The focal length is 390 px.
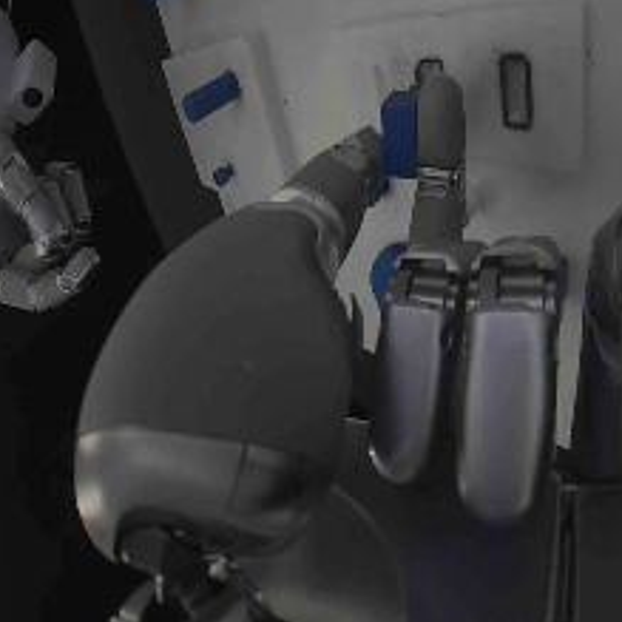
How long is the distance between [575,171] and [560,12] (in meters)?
0.048

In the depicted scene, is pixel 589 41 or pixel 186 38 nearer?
pixel 589 41

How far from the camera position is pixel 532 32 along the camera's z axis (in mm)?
101

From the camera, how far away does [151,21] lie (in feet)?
1.057

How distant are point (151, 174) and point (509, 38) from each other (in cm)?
54.7

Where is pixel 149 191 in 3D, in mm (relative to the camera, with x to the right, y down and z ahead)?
(-273, -148, 604)

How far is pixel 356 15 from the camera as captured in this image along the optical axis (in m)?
0.158

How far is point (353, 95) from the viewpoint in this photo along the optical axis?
0.177 meters

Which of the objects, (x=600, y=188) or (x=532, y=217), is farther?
(x=532, y=217)

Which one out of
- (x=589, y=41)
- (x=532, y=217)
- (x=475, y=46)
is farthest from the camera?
(x=532, y=217)

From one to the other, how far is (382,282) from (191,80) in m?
0.199

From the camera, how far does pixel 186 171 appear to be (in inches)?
17.12

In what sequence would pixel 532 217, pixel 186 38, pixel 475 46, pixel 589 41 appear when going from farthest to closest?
1. pixel 186 38
2. pixel 532 217
3. pixel 475 46
4. pixel 589 41

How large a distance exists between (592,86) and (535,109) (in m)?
0.023

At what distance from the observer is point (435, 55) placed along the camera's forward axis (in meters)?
0.133

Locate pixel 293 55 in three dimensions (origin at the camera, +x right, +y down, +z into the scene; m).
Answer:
(-0.012, -0.118, 0.203)

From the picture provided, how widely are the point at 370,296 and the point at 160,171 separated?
1.230ft

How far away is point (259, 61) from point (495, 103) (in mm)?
151

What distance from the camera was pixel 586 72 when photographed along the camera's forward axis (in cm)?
9.8

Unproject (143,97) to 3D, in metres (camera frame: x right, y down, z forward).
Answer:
(-0.217, -0.203, 0.430)

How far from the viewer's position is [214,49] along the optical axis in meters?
0.236

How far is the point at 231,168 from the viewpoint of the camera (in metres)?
0.302

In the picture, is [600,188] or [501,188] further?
[501,188]
